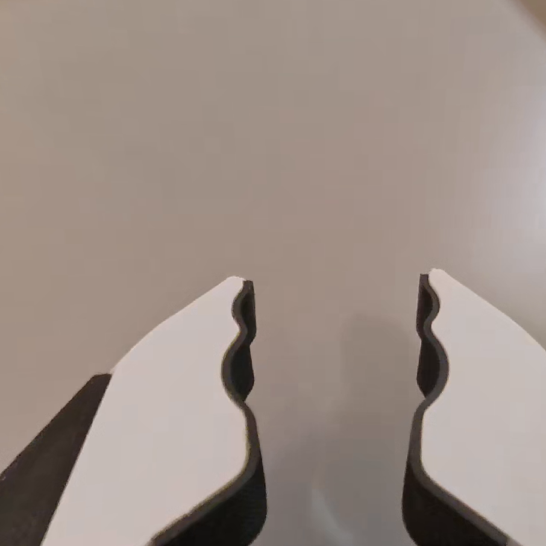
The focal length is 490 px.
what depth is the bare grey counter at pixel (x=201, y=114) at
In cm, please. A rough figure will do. 25 cm
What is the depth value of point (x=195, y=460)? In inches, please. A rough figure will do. 3 in
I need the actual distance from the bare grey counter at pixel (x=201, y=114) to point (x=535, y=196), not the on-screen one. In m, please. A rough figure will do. 0.17 m
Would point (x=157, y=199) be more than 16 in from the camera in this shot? No
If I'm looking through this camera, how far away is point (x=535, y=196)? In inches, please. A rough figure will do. 9 in
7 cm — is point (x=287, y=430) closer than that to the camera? No
